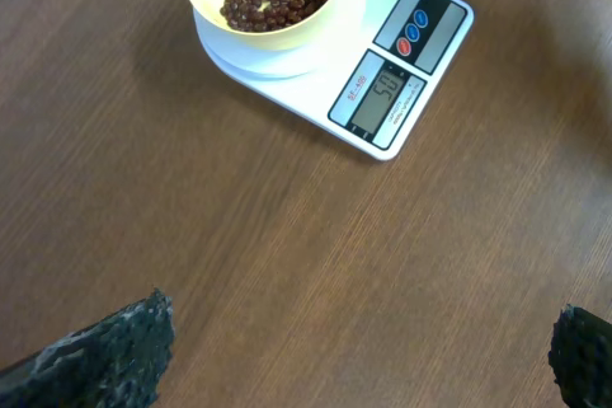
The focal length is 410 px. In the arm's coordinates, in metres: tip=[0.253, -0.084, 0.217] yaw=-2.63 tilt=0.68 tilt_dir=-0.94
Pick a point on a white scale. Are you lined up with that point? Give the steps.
White scale: at (356, 81)
Spot straight below the gripper: (394, 288)
Gap right in the picture: about -0.030 m
Gap up in the picture: about 0.161 m
Picture right, in the arm's axes = (cos(yaw), sin(yaw)) = (cos(-2.63), sin(-2.63)) = (-0.872, -0.490)
Picture up, in the arm's axes = (-sin(yaw), cos(yaw)) = (0.490, -0.872)
Move = gap right * picture right + gap up * picture up = -0.030 * (-0.872, -0.490) + 0.161 * (0.490, -0.872) = (0.105, -0.126) m
New position = tip + move = (0.253, -0.084) + (0.105, -0.126) = (0.358, -0.210) m
Distance to move = sqrt(0.105^2 + (-0.126)^2) = 0.164 m
Lined up (within 0.02 m)? 0.164 >= 0.02, so no
